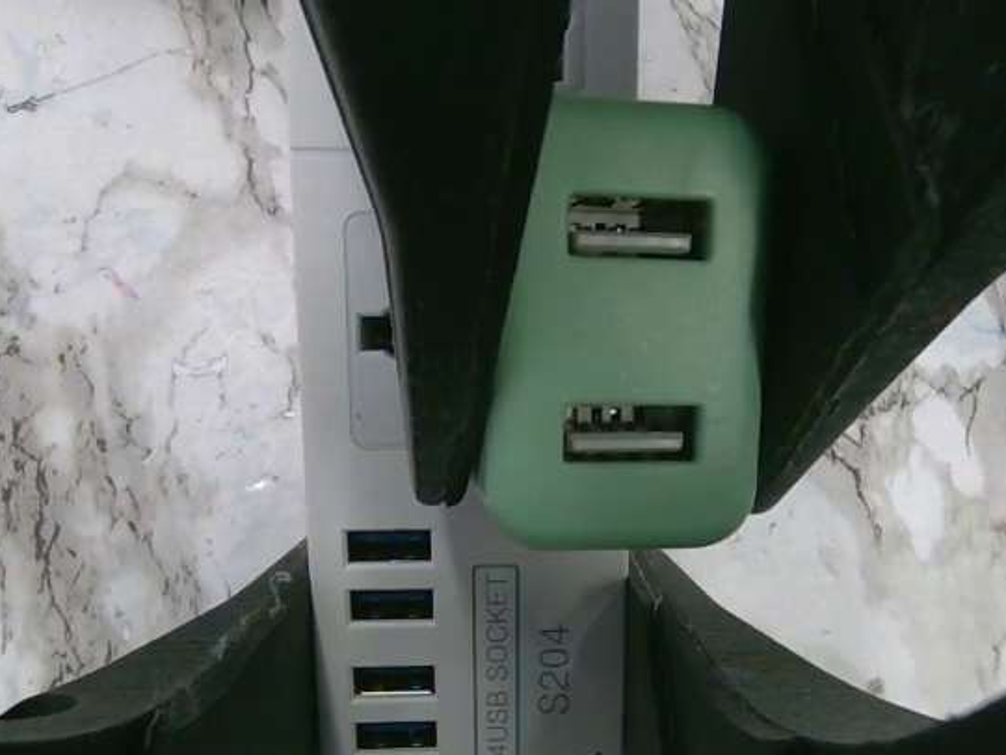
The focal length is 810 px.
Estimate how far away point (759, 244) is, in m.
0.071
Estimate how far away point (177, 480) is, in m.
0.177
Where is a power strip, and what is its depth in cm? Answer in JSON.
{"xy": [465, 622], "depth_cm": 12.3}
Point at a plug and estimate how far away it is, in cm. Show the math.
Location: (620, 456)
Opposite edges: (612, 548), (642, 102)
Size in pixels = √((642 − 612)² + (548 − 102)²) = 447 px
True size ≈ 3.9 cm
Depth = focal length × true size / size in pixels = 810 × 3.9 / 447 = 7.1 cm
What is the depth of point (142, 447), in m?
0.178
